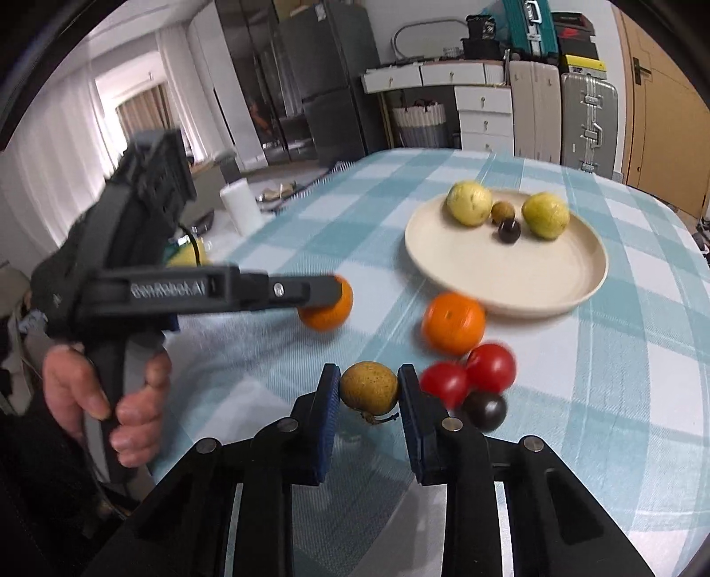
how far between pixel (345, 503) and the small brown fruit at (368, 394)
Around 74 millimetres

Estimate the camera's range to the cream plate at (510, 284).
Around 205 millimetres

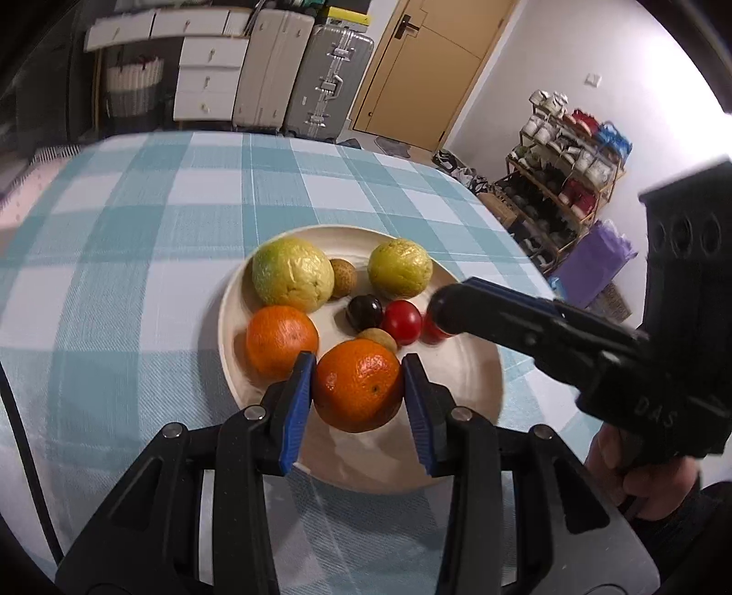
how far between pixel (467, 155) and the plate at (462, 380)
Around 2729 millimetres

Estimate the camera's range to pixel (487, 152).
Around 2157 millimetres

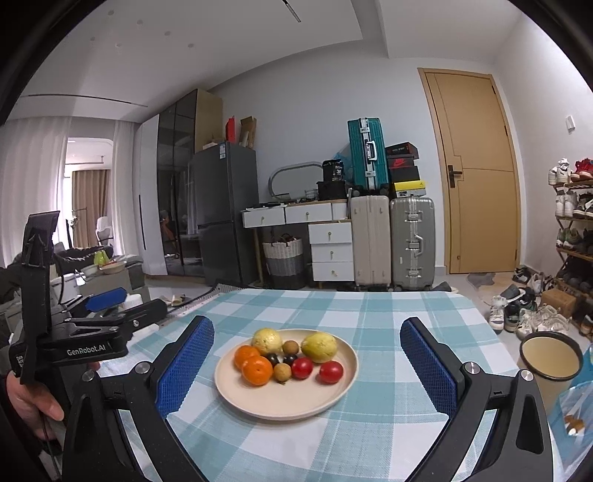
how far between pixel (335, 172) and the table at (389, 308)
Around 1611 millimetres

Estimate the camera's range to the table at (389, 308).
Around 492 millimetres

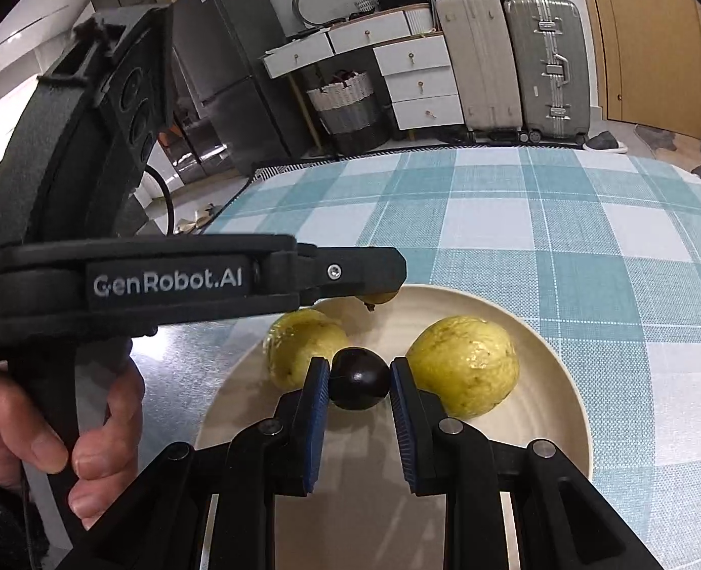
how far between the cream plate at (556, 415) and the small dark purple fruit at (360, 380)
Around 93 millimetres

Estimate the camera's range to the small dark purple fruit at (360, 380).
Around 112 millimetres

